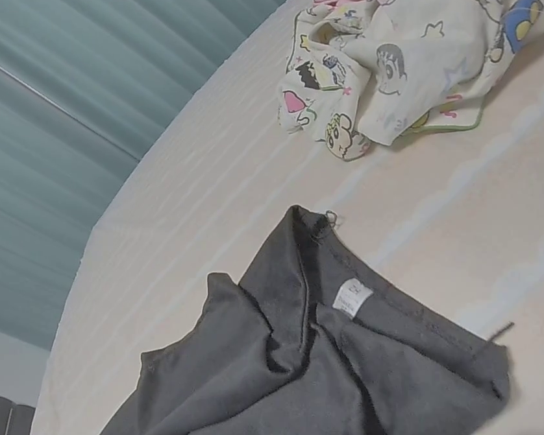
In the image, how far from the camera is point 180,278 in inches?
15.68

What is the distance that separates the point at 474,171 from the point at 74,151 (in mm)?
1828

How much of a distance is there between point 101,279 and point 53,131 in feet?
3.865

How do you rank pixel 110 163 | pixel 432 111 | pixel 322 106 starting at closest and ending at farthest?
pixel 432 111 < pixel 322 106 < pixel 110 163

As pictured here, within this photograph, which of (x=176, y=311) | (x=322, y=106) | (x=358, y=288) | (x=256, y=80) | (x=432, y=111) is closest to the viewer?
(x=358, y=288)

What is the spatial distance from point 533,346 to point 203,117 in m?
0.853

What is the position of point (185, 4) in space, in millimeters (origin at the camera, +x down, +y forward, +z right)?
(-949, 1404, -387)

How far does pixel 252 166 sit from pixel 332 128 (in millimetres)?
168

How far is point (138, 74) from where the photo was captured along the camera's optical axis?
4.943ft

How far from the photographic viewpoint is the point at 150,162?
1.127 m

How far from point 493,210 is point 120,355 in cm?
46.4

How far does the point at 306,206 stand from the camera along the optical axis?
0.287 m

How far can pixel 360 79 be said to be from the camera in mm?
248

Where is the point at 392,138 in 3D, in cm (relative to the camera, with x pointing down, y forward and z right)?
(-5.8, 23.1, 8.3)

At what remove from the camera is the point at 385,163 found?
0.246 m

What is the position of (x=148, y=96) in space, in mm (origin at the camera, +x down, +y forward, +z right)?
(-582, 1565, -578)

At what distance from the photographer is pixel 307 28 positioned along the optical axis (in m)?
0.398

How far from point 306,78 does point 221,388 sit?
308 millimetres

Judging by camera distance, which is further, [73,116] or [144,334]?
[73,116]

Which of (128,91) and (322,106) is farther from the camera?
(128,91)

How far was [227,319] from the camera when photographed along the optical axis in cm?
24.7

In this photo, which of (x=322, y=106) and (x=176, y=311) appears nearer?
(x=322, y=106)

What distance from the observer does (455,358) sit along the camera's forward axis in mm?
122
